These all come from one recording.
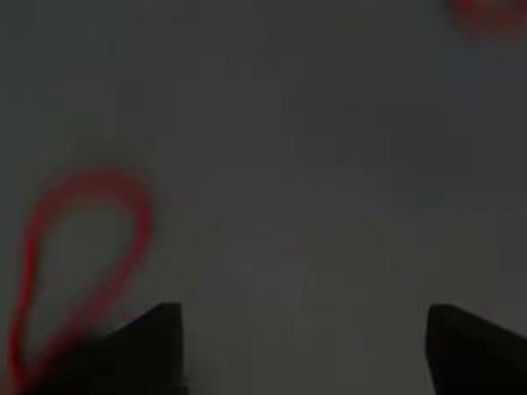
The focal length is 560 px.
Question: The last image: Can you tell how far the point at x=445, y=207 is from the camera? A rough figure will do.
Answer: 14cm

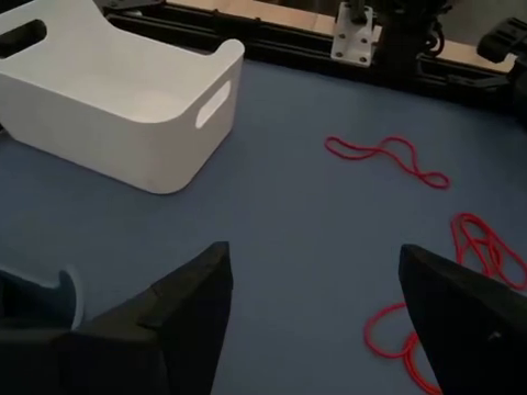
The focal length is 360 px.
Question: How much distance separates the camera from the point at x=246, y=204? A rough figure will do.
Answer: 30cm

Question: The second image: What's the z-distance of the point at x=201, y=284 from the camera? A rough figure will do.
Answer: 8cm

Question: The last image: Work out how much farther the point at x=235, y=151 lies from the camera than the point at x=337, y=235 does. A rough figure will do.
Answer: 6cm

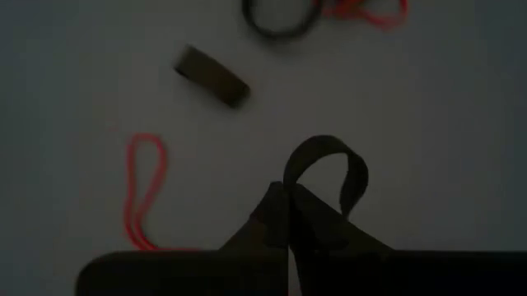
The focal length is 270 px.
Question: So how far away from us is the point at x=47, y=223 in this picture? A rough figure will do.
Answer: 20cm

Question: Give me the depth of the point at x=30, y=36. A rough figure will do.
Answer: 21cm

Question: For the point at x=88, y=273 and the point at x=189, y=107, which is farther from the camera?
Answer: The point at x=189, y=107

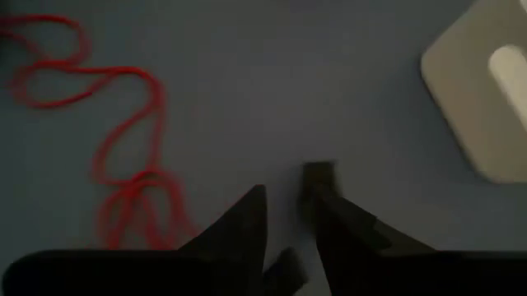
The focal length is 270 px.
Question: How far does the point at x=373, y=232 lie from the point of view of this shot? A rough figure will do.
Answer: 7cm

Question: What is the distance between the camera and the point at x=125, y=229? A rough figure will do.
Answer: 16cm

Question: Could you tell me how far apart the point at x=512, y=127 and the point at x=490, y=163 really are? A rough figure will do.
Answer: 4cm

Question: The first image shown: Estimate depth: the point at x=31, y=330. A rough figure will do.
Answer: 15cm

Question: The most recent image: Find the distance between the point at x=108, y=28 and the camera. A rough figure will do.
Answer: 18cm

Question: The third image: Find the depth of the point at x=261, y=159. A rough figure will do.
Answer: 20cm

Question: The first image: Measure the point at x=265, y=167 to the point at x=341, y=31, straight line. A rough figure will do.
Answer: 4cm

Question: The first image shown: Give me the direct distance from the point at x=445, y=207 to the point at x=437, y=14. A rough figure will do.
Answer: 4cm

